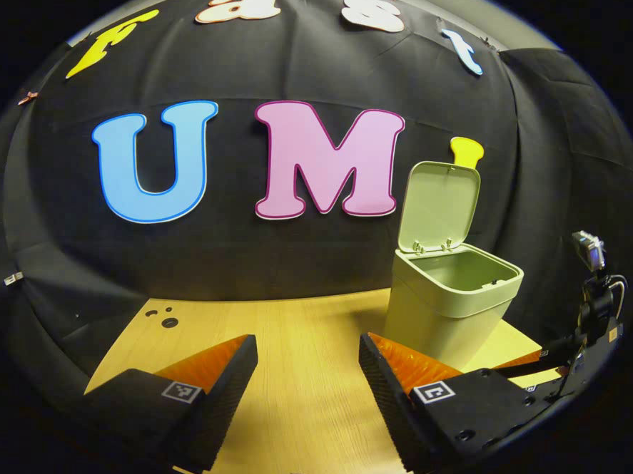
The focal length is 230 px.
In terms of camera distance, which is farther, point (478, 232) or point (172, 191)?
point (478, 232)

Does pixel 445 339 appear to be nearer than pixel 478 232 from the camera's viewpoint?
Yes

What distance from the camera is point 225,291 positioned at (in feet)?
1.933

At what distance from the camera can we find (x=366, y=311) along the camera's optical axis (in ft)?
2.019

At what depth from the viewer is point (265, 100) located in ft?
1.296

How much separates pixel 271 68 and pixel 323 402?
0.784 meters

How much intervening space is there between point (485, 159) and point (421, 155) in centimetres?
29.5

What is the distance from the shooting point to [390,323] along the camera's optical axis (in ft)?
1.417

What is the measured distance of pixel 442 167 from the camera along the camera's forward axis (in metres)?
0.364

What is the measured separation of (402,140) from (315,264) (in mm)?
429

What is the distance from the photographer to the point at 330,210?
1.727 feet

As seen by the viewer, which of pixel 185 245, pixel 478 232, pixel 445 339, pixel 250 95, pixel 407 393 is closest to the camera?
pixel 407 393

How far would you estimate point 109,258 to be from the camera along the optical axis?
45.9 cm

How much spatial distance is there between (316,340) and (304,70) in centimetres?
71.9

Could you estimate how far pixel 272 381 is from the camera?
0.366m

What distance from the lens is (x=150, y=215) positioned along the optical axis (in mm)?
435

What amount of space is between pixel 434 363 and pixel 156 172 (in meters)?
0.572

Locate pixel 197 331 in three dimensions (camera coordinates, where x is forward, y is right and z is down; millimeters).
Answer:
(493, -310, 282)

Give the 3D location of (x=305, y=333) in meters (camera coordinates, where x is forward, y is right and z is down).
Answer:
(0.523, -0.026, 0.275)

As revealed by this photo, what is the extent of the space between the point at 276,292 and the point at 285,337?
15.9 cm

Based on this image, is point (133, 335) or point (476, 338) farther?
point (133, 335)

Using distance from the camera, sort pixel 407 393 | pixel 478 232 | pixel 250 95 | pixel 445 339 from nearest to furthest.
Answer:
1. pixel 407 393
2. pixel 445 339
3. pixel 250 95
4. pixel 478 232

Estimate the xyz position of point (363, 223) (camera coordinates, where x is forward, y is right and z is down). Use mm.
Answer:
(555, 117, -38)
